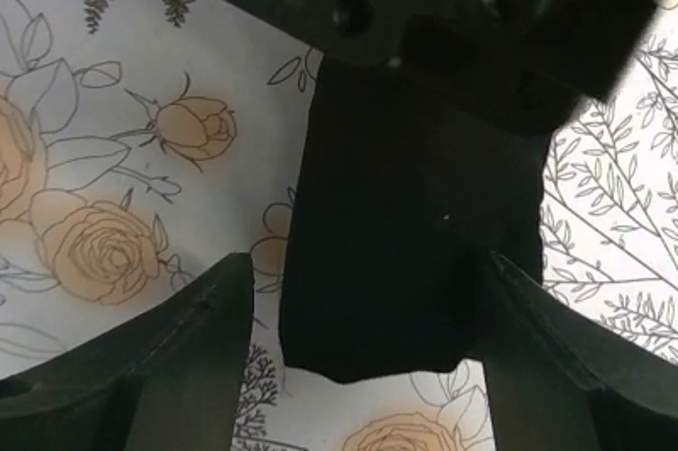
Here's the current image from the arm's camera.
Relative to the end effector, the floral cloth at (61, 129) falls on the left.
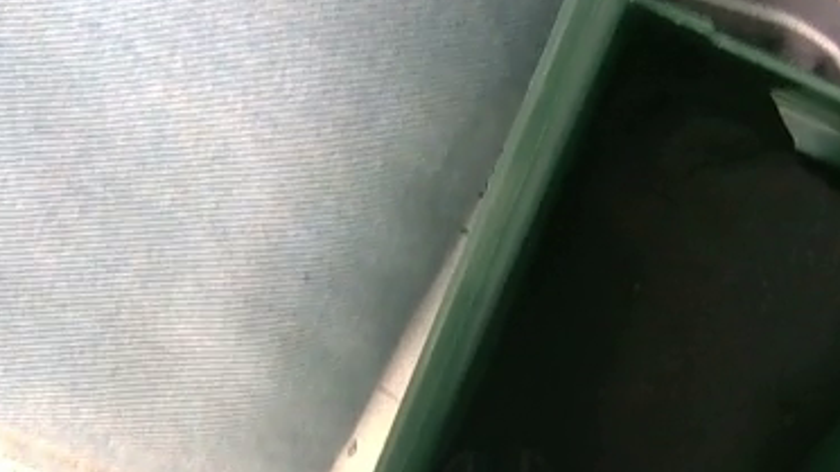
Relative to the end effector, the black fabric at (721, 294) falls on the right.
